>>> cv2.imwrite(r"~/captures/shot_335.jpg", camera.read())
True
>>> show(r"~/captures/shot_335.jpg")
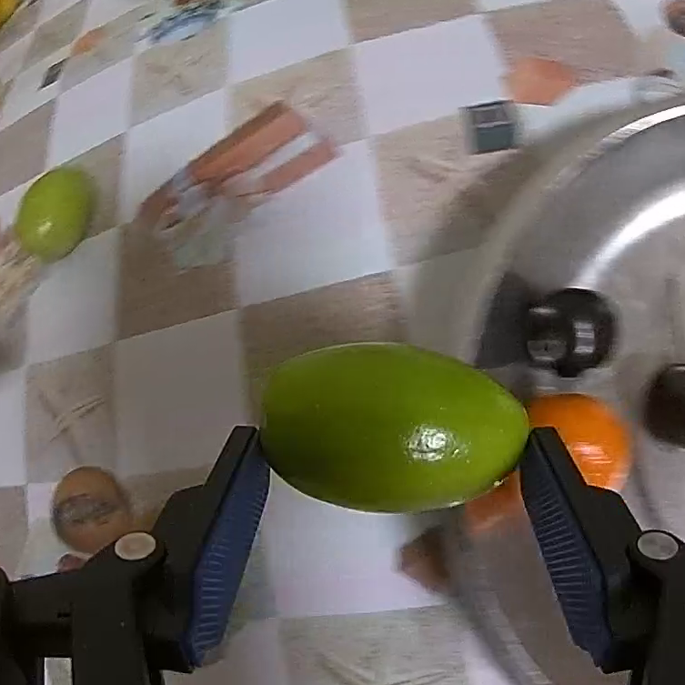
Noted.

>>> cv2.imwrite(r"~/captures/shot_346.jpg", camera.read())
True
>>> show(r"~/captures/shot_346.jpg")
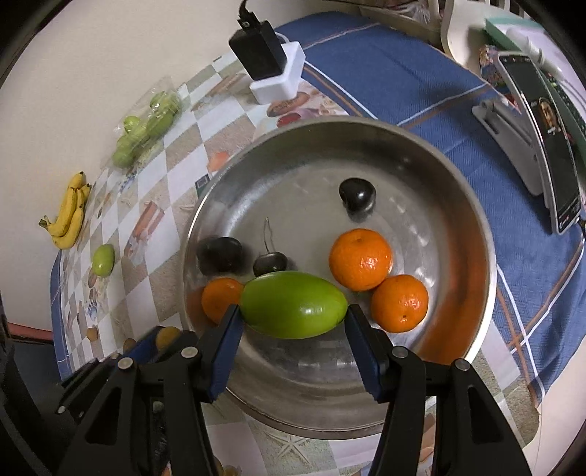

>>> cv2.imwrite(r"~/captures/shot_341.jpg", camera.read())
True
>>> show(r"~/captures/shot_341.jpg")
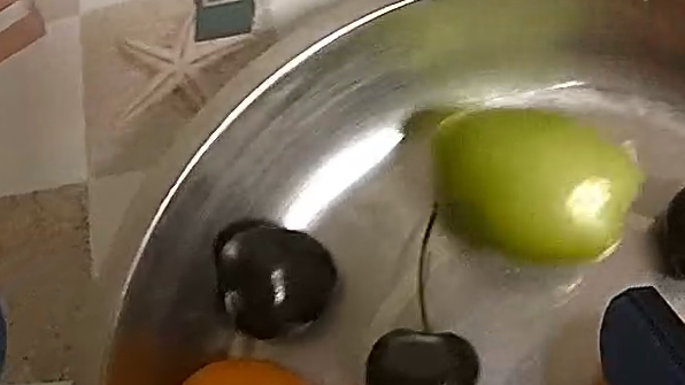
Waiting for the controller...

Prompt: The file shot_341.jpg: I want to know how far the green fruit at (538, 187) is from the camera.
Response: Approximately 6.1 inches.

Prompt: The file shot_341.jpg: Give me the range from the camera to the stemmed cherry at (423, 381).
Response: Depth: 6.0 inches.

